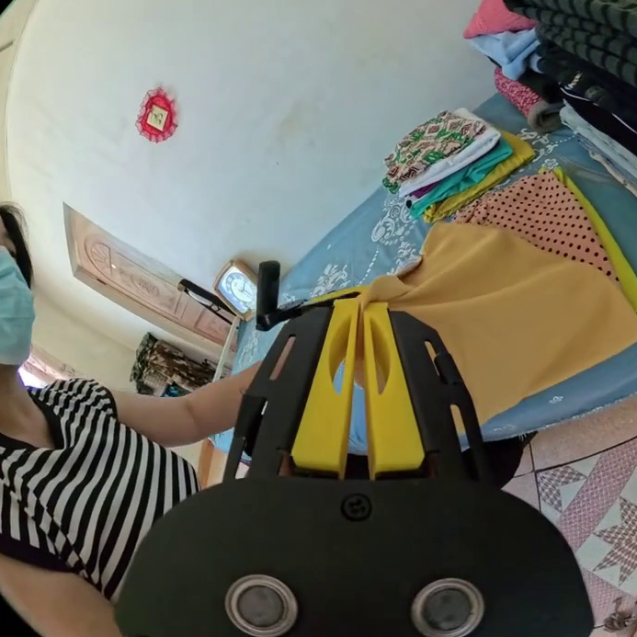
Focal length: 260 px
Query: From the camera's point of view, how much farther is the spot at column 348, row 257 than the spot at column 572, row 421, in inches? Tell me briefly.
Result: Close to 20.7 inches.
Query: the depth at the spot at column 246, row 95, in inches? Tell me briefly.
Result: Depth: 34.8 inches.
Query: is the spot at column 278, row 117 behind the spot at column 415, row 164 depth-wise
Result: Yep
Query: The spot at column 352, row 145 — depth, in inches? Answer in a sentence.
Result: It's 40.3 inches away.
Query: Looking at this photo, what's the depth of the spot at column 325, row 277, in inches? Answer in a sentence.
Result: It's roughly 46.1 inches from the lens.
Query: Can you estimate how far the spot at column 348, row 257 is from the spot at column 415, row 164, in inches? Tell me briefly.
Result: Close to 20.8 inches.
